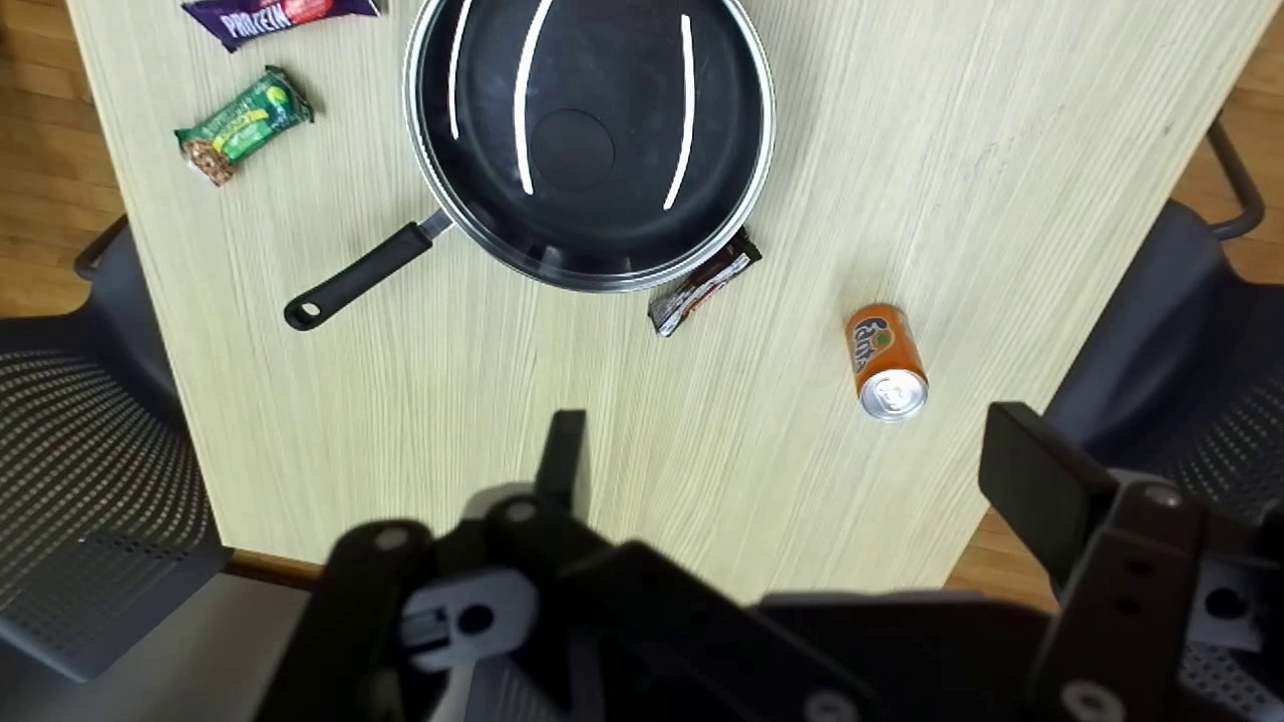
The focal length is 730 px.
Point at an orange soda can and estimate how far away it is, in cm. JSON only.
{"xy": [880, 342], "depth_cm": 61.9}
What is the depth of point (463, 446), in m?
0.832
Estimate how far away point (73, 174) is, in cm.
153.2
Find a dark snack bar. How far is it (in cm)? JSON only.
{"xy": [737, 254], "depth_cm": 63.1}
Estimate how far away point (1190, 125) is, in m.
0.553
